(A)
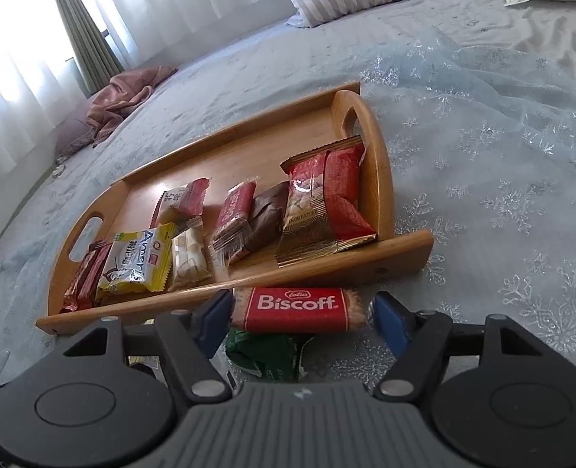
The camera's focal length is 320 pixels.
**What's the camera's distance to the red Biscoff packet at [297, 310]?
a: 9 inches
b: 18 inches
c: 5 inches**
c

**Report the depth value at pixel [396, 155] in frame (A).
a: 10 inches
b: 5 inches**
a

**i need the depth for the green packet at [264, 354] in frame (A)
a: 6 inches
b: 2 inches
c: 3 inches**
a

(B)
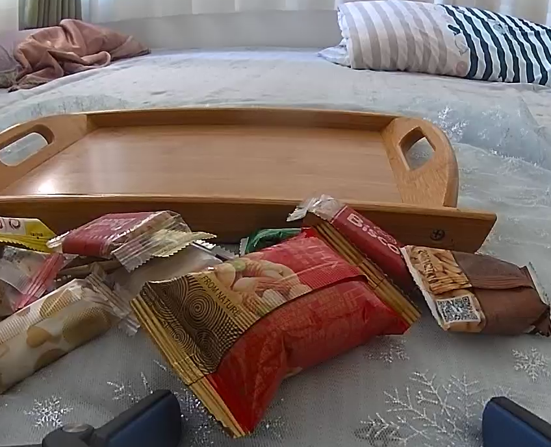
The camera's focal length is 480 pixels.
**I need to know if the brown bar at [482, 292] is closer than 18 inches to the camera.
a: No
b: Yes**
b

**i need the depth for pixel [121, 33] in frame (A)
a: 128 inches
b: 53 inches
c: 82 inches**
b

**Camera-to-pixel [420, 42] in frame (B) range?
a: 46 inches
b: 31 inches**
a

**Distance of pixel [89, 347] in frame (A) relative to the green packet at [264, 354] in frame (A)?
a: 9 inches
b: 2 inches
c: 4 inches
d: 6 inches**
c

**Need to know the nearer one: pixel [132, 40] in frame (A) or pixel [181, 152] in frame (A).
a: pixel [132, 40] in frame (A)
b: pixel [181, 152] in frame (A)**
b

